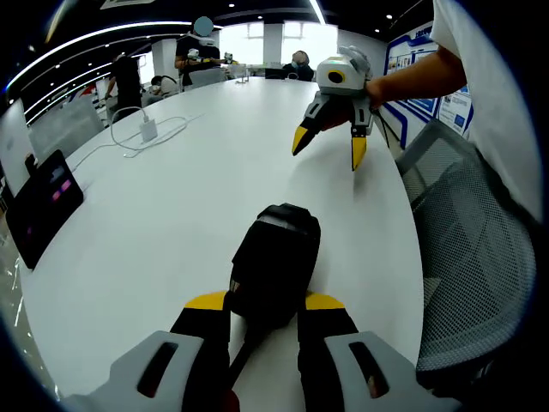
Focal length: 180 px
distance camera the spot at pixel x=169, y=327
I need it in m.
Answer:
0.120 meters
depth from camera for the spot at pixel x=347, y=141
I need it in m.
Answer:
0.401 meters
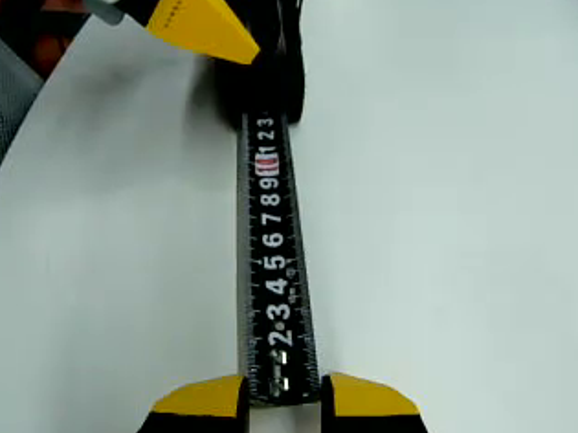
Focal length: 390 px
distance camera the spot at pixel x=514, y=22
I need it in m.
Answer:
0.260 meters
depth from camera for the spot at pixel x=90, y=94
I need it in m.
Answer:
0.253 meters
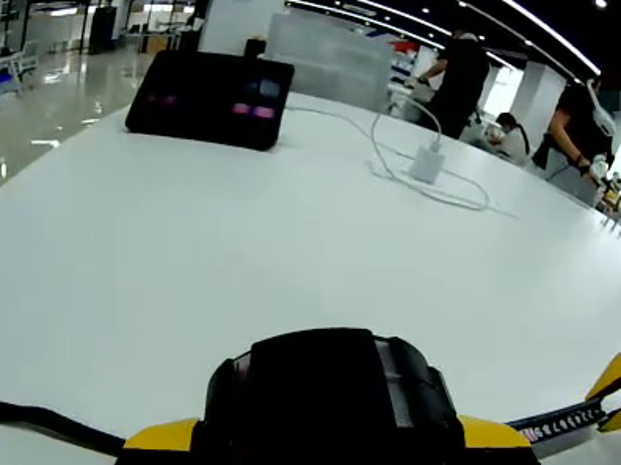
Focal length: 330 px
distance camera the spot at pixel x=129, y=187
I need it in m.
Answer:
0.299 meters
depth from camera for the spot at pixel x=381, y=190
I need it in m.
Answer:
0.437 meters
